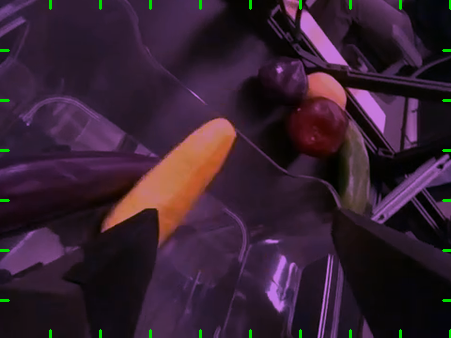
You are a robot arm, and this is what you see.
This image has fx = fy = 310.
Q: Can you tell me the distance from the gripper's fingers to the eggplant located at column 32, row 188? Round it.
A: 6 in
